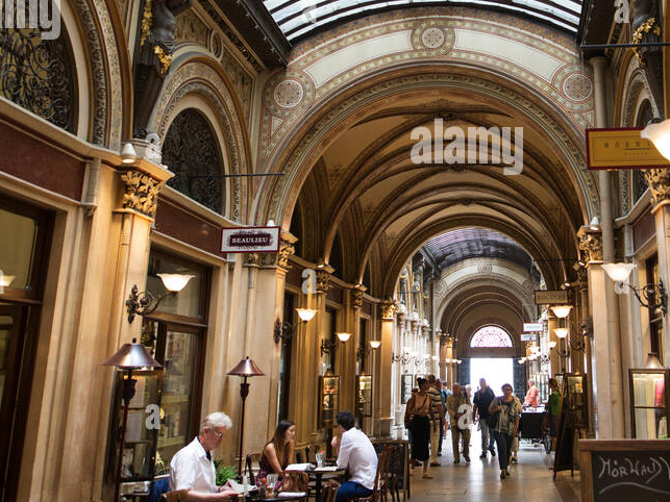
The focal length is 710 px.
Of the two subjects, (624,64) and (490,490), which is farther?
(490,490)

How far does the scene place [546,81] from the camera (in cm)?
1127

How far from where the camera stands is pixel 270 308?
474 inches

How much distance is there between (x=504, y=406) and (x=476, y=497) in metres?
4.04

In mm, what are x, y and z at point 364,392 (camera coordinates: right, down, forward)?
(882, 3772, 19550)

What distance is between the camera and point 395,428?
80.6 ft

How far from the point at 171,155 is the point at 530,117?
5.78 m

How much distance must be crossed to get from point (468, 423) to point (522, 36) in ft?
38.5

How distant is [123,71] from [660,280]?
643 centimetres

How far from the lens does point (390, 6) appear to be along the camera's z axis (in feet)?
40.0

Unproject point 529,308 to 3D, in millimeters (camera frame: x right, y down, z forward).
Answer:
(10583, 3160, 37385)

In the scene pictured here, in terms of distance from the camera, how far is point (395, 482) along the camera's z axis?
10.5 meters

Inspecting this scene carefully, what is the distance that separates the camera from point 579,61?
36.3ft

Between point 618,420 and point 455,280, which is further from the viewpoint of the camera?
point 455,280

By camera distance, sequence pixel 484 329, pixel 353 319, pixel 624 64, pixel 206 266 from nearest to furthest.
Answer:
1. pixel 624 64
2. pixel 206 266
3. pixel 353 319
4. pixel 484 329

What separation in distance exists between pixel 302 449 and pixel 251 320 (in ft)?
12.4

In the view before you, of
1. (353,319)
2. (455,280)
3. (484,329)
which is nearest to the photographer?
(353,319)

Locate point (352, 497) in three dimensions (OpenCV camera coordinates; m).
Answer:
(0.25, 2.76, 8.28)

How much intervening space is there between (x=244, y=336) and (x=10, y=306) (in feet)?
15.2

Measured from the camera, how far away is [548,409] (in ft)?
61.4

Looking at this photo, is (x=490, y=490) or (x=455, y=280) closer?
(x=490, y=490)

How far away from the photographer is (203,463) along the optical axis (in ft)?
20.8

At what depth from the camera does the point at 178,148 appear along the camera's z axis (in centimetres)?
1010
